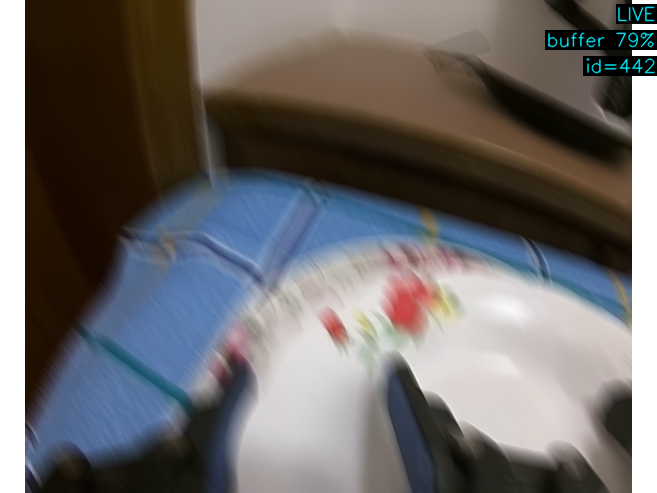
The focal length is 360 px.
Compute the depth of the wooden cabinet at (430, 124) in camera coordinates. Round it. 10 inches
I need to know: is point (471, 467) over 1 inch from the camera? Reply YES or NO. YES
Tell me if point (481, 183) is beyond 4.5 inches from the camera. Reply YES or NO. YES
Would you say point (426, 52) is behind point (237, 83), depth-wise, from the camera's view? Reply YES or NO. YES
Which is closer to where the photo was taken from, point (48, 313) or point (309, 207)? point (309, 207)
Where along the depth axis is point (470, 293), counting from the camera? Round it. 6 inches
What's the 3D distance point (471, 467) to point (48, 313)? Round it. 20 inches
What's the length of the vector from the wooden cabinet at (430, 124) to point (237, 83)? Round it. 7 inches
